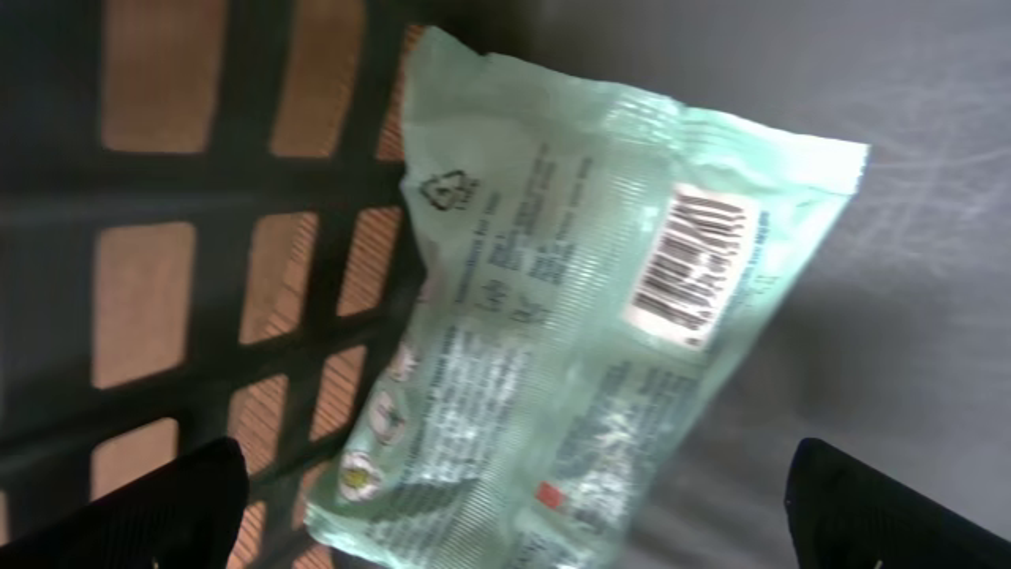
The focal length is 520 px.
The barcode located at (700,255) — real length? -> 28 mm
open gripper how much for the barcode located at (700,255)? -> 16 mm
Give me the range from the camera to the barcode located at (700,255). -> 91 mm
